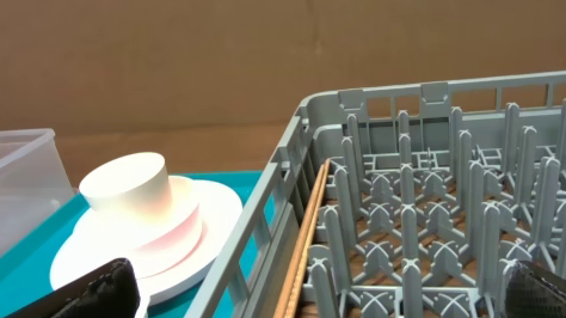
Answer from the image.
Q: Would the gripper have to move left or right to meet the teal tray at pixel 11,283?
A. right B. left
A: B
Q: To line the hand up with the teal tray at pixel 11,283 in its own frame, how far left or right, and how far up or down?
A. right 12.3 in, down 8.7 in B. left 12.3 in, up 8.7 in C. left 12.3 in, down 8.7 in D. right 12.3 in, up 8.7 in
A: C
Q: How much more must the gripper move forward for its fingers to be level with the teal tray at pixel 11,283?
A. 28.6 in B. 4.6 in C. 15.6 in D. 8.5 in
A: D
